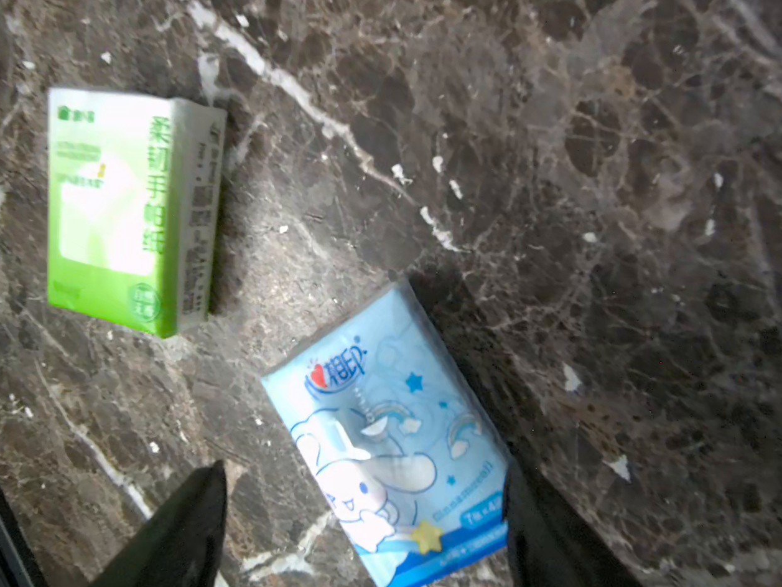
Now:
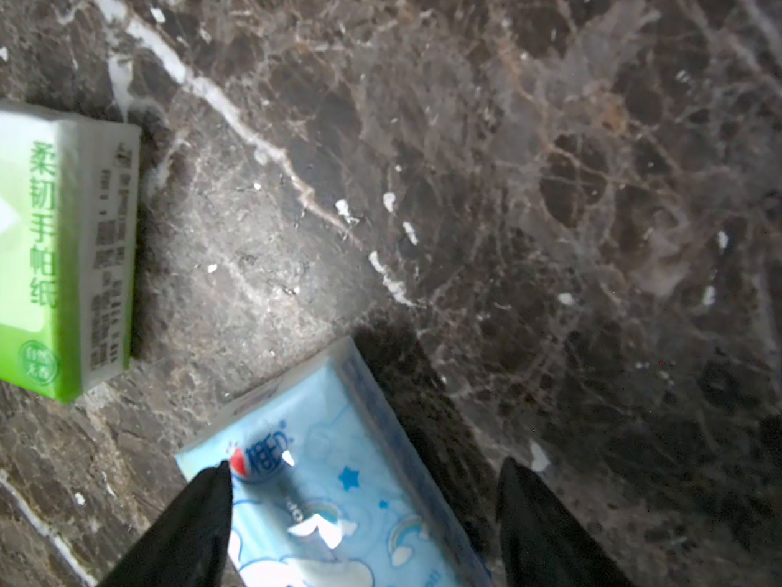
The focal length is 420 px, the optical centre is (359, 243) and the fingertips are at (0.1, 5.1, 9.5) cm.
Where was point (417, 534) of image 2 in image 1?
[472, 430]
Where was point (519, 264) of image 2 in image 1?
[549, 210]
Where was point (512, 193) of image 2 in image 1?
[542, 151]
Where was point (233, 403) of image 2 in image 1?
[303, 342]
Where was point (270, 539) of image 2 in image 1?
[346, 441]
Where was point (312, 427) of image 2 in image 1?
[382, 340]
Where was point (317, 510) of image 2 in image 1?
[387, 412]
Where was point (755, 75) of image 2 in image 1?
[736, 46]
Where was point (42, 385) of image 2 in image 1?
[146, 322]
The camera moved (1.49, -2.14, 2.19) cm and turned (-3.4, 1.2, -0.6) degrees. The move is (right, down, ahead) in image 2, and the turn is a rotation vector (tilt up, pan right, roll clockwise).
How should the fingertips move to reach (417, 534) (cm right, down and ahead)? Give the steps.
Same point in image 1: (472, 430)
Lens distortion: small
With the camera's turn undone = (472, 430) rotated by (3.4, -1.2, 0.6) degrees = (458, 401)
Parallax in y = 401 − 534 = -133 px
Pixels from centre = 401 − 243 = 158 px
Depth = (focal length × move down − pixels from centre × move ahead) / parallax = (420 × (-2.14) − 158 × 2.19) / (-133) = (-898.8 − 346.02) / (-133) = -1244.82 / (-133) = 9.4 cm
Right of the camera ≈ 1.3 cm
Down from the camera ≈ 6.1 cm
From the fingertips = (right, down, depth) − fingertips = (1.3, 6.1, 9.4) − (0.1, 5.1, 9.5) = (1.2, 1.0, -0.1) cm
Would the fingertips close on that exact spot? yes
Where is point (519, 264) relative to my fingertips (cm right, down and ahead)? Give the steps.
Same point in image 1: (549, 210)
Lens distortion: small
With the camera's turn undone = (549, 210) rotated by (3.4, -1.2, 0.6) degrees = (540, 187)
Parallax in y = 187 − 264 = -77 px
Pixels from centre = 187 − 243 = -56 px
Depth = (focal length × move down − pixels from centre × move ahead) / parallax = (420 × (-2.14) − (-56) × 2.19) / (-77) = (-898.8 − (-122.64)) / (-77) = -776.16 / (-77) = 10.1 cm
Right of the camera = (x − centre x) × depth / focal length = (519 − 359) × 10.1 / 420 = 3.8 cm
Down from the camera = (y − centre y) × depth / focal length = (264 − 243) × 10.1 / 420 = 0.5 cm
From the fingertips = (right, down, depth) − fingertips = (3.8, 0.5, 10.1) − (0.1, 5.1, 9.5) = (3.7, -4.6, 0.6) cm
Would the fingertips close on that exact spot? no
